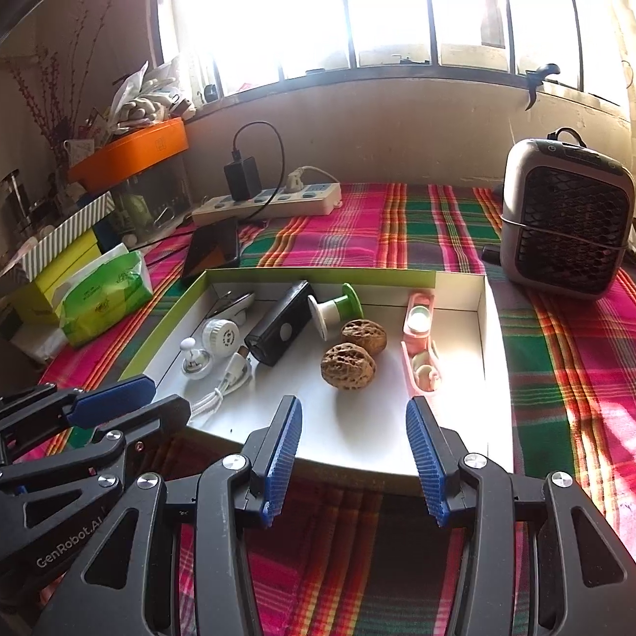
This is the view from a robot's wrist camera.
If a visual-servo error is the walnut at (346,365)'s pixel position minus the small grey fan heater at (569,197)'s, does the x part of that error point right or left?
left
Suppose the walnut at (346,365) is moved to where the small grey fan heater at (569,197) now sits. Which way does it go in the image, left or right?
right
